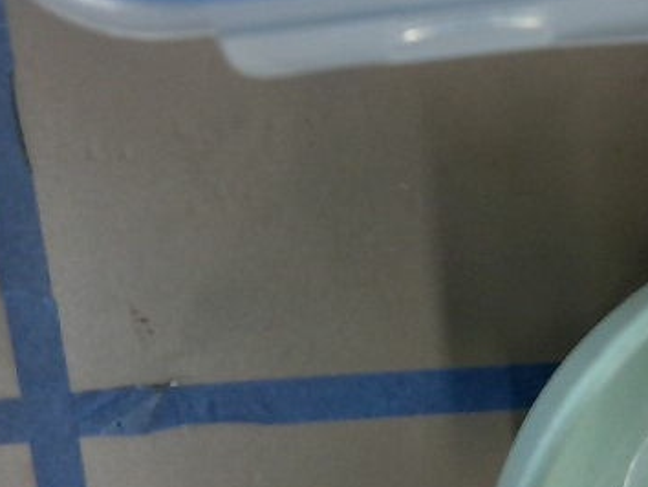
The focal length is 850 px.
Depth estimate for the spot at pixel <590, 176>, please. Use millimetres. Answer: 162 millimetres.
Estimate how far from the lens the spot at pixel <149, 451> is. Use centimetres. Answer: 18.1 centimetres.
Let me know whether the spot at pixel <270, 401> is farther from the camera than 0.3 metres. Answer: No.
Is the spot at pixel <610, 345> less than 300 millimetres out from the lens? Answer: Yes.
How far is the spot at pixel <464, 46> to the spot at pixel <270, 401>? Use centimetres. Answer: 10.5 centimetres.
